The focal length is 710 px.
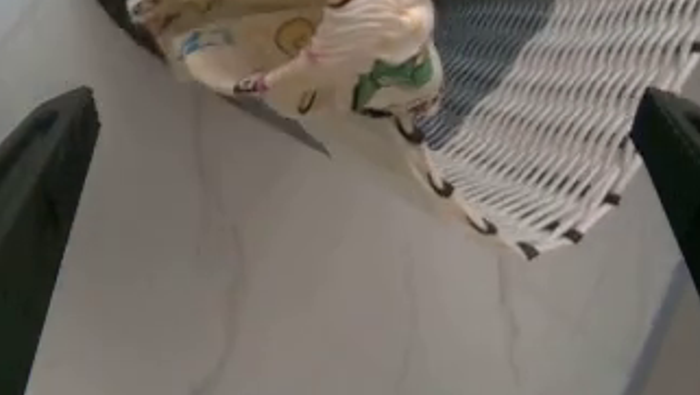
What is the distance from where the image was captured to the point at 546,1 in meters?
0.541

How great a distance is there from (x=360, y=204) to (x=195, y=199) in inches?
7.63

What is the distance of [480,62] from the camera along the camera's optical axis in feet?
1.881

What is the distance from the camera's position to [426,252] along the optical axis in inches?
34.14

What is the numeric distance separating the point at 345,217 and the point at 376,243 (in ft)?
0.172

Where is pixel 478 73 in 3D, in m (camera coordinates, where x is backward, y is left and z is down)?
(-0.569, -0.103, -0.101)

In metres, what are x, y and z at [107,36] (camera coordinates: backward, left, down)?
(-0.701, 0.250, -0.166)

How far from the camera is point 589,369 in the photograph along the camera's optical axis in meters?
1.068

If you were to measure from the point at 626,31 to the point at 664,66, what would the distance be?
0.047 meters

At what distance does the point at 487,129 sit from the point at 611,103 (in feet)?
0.318

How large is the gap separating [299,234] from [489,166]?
33.9cm

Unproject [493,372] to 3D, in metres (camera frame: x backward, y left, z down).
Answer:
(-0.965, -0.186, 0.226)

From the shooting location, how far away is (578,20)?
0.509m

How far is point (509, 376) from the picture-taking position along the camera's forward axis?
98.1 cm

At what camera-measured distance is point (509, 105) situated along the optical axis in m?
0.519

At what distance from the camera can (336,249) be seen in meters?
0.810

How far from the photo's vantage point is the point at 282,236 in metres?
0.776
